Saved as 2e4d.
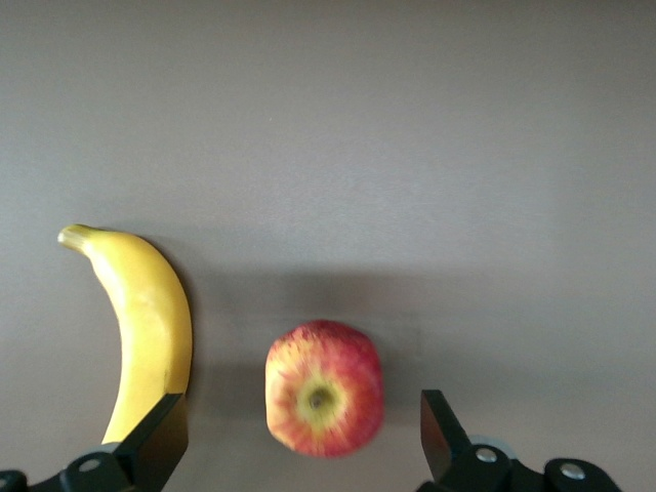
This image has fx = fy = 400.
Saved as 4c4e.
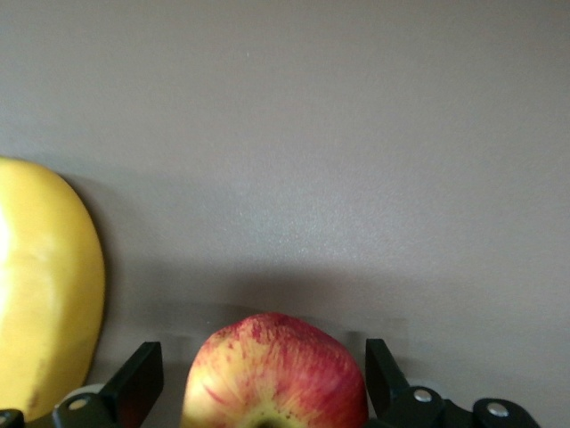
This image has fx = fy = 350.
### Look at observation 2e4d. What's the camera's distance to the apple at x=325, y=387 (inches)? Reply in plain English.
The apple at x=325, y=387 is at a depth of 8.2 inches.

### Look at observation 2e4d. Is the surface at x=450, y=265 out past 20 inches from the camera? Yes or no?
no

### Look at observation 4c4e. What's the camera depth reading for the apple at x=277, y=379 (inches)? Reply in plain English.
Along the camera's viewing axis, the apple at x=277, y=379 is 4.4 inches out.

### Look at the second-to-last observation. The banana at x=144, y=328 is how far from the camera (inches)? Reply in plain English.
By my estimate, the banana at x=144, y=328 is 9.2 inches from the camera.

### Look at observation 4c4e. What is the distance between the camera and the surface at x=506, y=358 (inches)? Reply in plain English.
The image puts the surface at x=506, y=358 at a depth of 6.2 inches.

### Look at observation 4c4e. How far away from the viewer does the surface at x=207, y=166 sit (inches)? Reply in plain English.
The range from the camera to the surface at x=207, y=166 is 6.8 inches.

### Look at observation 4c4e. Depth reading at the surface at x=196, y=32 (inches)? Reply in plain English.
The z-distance from the camera to the surface at x=196, y=32 is 7.0 inches.

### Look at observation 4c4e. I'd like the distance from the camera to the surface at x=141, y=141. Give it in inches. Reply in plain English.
The camera is separated from the surface at x=141, y=141 by 6.9 inches.

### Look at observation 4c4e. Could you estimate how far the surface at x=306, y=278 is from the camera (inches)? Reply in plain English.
The range from the camera to the surface at x=306, y=278 is 6.5 inches.

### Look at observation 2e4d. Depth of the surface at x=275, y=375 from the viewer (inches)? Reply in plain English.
The surface at x=275, y=375 lies at roughly 8.1 inches from the camera.

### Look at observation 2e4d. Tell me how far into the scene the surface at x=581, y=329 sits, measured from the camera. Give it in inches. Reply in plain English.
The distance between the lens and the surface at x=581, y=329 is 9.9 inches.

